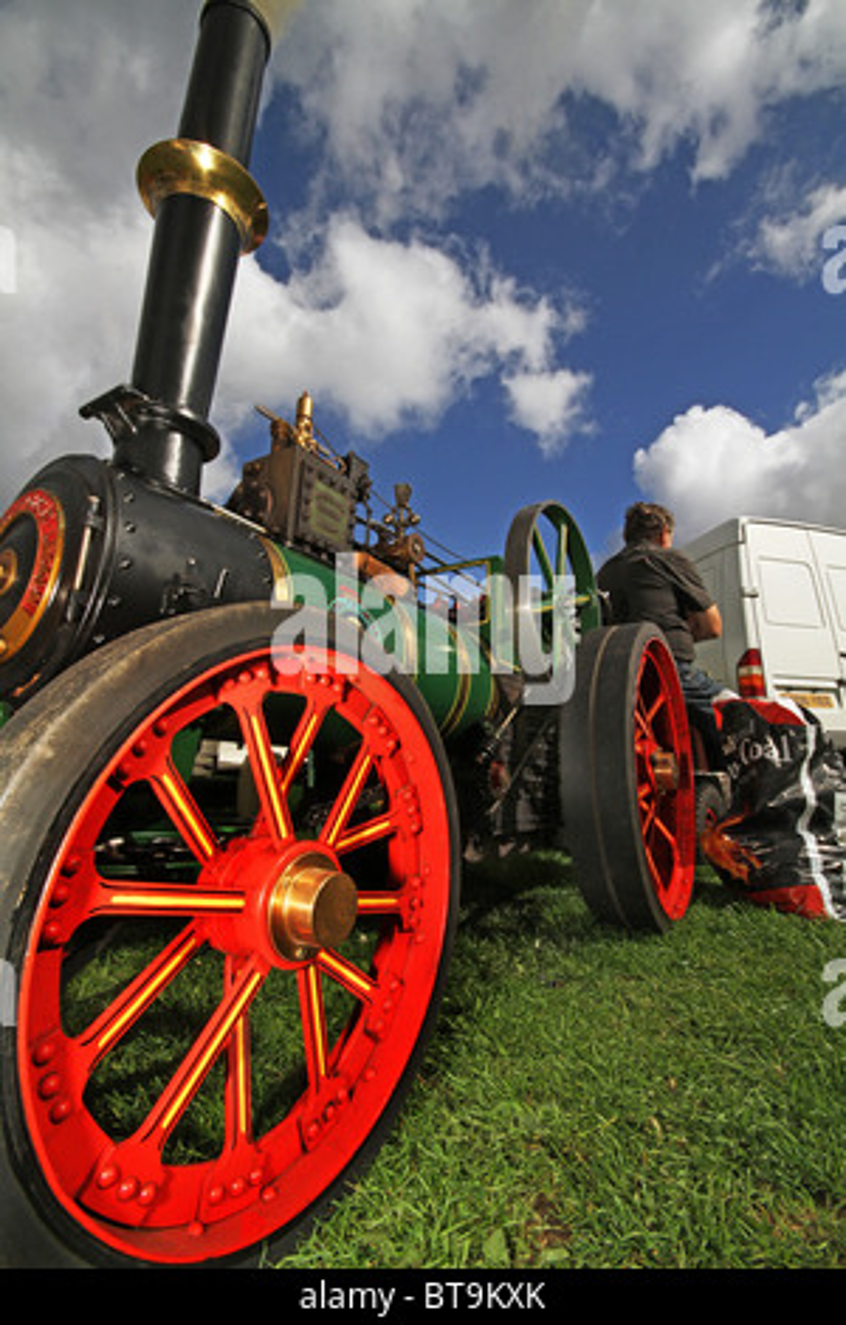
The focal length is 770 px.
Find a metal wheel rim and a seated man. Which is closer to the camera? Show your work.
Metal wheel rim: at (232, 926), depth ~ 83.1 cm
Seated man: at (666, 604), depth ~ 232.6 cm
Compare the depths: 83.1 < 232.6
Closer: metal wheel rim
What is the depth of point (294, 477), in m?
1.773
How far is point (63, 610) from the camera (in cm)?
95.6
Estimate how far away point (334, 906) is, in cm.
82.8
